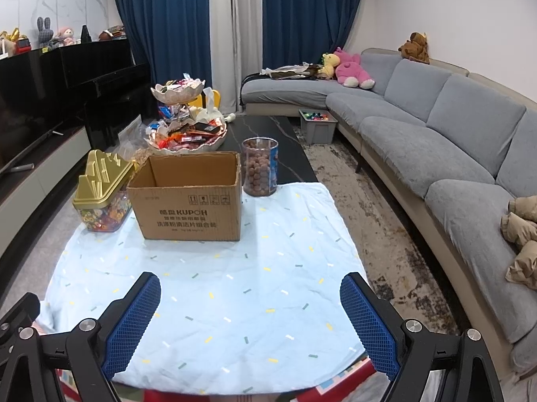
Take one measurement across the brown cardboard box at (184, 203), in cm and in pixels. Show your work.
Actual size: about 20.8 cm
Edge pixels: (184, 154), (184, 240)
Size in pixels = 240 - 154 = 86 px
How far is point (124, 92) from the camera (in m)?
1.965
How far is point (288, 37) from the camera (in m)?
2.328
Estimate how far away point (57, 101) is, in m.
1.422
